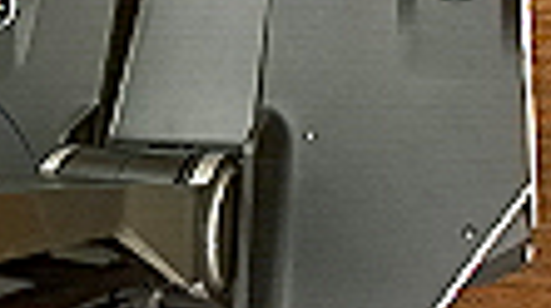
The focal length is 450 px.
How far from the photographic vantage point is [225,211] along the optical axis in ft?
1.179

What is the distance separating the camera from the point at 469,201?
1.312 feet

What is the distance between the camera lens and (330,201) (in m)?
0.418

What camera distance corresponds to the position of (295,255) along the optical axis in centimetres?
41.5

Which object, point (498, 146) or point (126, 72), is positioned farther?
point (126, 72)

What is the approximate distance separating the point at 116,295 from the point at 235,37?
1.010ft

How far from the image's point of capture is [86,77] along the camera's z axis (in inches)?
19.88

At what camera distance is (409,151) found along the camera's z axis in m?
0.413

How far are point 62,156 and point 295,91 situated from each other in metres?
0.224

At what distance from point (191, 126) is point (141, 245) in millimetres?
222

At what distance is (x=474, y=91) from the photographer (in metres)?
0.407

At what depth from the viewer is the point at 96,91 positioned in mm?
498

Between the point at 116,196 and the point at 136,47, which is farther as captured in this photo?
the point at 136,47

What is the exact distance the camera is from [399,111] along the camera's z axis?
41.8 centimetres

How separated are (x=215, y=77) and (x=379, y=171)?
206mm

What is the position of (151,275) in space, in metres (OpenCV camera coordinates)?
(-0.084, 0.083, 0.303)

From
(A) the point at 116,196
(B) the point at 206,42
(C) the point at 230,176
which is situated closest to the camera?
(A) the point at 116,196

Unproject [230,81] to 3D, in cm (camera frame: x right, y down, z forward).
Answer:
(-5.0, -8.0, 49.1)

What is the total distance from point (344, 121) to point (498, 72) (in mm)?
135

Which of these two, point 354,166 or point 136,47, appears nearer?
point 354,166

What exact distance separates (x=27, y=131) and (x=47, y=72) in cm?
7.7

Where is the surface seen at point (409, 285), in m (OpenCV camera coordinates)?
(0.112, 0.111, 0.402)

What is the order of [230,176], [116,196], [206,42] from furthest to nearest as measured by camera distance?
1. [206,42]
2. [230,176]
3. [116,196]
